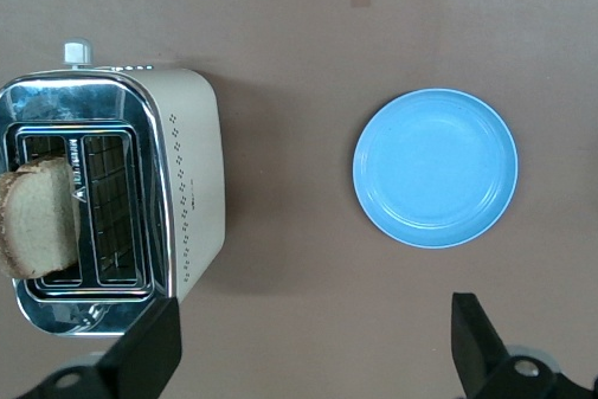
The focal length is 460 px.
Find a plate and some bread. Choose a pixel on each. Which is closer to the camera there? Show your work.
Plate: pixel (435, 165), depth ~ 56.8 cm
Bread: pixel (30, 206), depth ~ 38.1 cm
Comparison: 38.1 < 56.8
Answer: bread
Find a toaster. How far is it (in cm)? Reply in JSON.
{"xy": [135, 129], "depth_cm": 39.2}
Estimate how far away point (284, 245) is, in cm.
59.6
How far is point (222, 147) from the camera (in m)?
0.58
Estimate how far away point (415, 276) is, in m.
0.60
